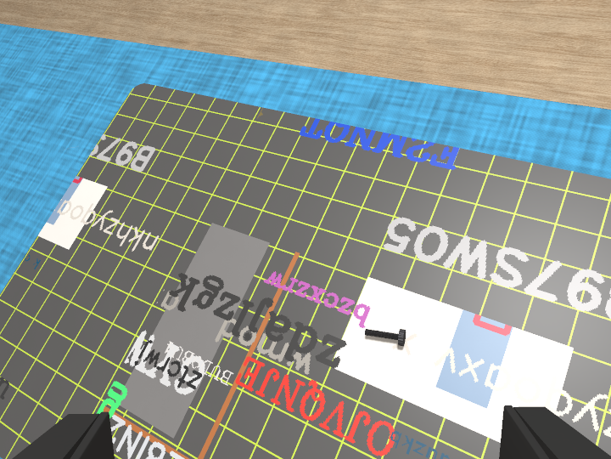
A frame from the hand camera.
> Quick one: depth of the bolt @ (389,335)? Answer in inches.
11.3 in
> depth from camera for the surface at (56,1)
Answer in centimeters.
173.8 cm
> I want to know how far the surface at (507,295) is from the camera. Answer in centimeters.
28.4 cm
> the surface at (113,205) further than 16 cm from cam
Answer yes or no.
yes
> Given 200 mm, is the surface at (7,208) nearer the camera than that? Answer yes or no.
no
